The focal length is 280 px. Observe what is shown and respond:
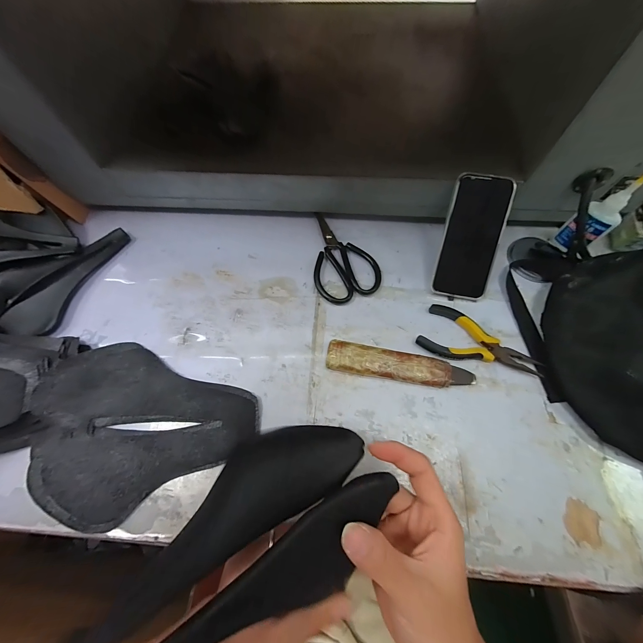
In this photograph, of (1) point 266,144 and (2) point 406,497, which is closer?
(2) point 406,497

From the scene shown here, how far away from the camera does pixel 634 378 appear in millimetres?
320

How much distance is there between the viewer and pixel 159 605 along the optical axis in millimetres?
172

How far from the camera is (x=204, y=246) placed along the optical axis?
466 mm

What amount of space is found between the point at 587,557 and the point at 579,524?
2.9 cm

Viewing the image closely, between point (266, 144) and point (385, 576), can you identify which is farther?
point (266, 144)

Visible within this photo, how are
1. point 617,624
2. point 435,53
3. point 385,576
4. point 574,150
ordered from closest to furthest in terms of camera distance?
point 385,576 → point 574,150 → point 435,53 → point 617,624

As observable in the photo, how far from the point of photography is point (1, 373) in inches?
13.48

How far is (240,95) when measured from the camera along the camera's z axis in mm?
475

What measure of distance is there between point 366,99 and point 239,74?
0.235 metres

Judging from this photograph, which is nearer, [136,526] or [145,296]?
[136,526]

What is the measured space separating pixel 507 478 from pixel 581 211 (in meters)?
0.366

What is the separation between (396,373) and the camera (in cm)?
36.1

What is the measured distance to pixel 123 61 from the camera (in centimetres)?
45.4

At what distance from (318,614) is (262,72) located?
2.390ft

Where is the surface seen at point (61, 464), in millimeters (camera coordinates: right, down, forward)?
(-310, 170, 334)

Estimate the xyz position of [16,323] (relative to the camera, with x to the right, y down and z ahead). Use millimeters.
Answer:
(-433, 3, 400)

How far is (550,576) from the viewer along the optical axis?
28.8 centimetres

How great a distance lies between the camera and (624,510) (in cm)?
31.1

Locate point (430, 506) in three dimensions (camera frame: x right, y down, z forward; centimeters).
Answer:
(8.3, 14.2, 21.5)

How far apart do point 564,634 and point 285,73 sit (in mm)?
1532

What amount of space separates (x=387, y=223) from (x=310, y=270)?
16.1cm

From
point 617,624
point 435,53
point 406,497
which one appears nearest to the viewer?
point 406,497
